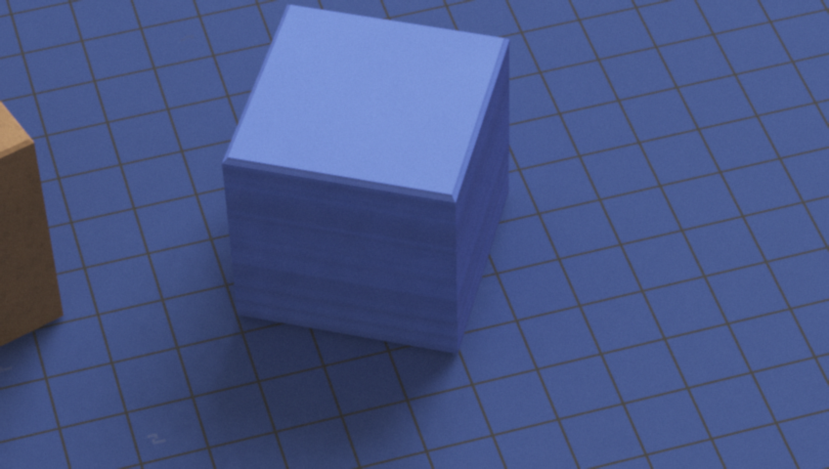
**Question:** Can you tell if the spot at pixel (659, 128) is more than 37 cm away from the camera?
**Answer:** Yes.

**Question:** Farther one, the block at pixel (369, 177) or the spot at pixel (772, 11)?
**Answer:** The spot at pixel (772, 11).

**Question:** Taking 100 cm as the threshold, is the spot at pixel (304, 322) beyond it from the camera?
**Answer:** No.

**Question:** What's the z-distance of the spot at pixel (381, 363) from the camera?
**Answer:** About 60.8 cm.

**Question:** Need depth of the spot at pixel (721, 253) from the camera.
**Answer:** About 62.8 cm.

**Question:** What distance is the spot at pixel (501, 209) from the camera at?
**Answer:** About 63.4 cm.

**Question:** Compute the depth of the spot at pixel (156, 7) in camera coordinates.
**Answer:** About 68.6 cm.

